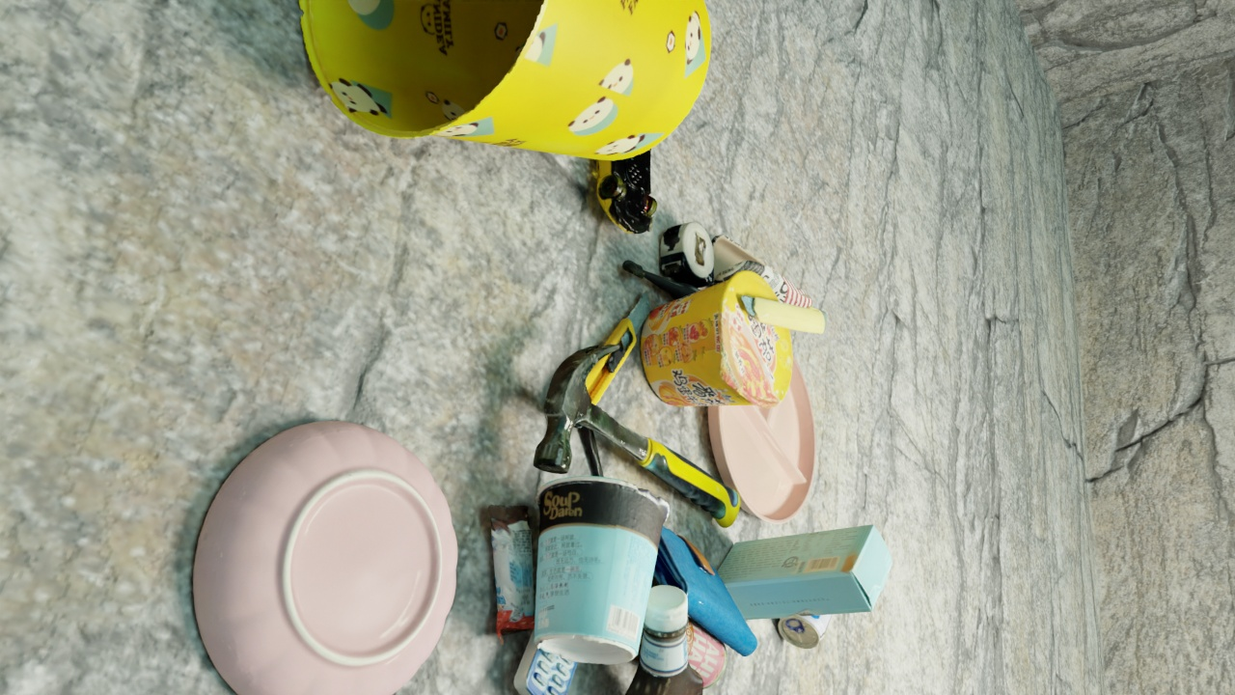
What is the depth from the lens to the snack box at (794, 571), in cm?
89.7
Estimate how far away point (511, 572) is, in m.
0.678
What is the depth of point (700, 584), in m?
0.814
